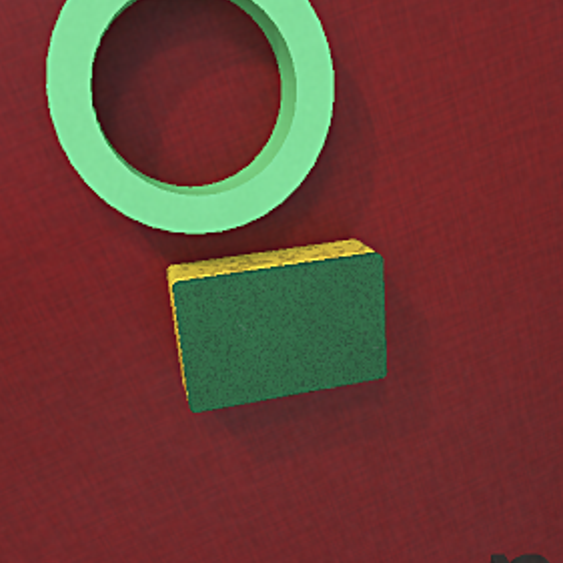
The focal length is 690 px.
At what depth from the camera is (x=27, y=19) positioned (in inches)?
10.15

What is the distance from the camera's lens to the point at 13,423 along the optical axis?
0.976 ft

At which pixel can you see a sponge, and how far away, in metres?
(279, 323), 0.281 metres

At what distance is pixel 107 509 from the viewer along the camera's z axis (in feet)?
1.048

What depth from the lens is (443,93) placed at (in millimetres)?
304

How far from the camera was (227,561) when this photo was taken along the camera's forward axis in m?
0.343
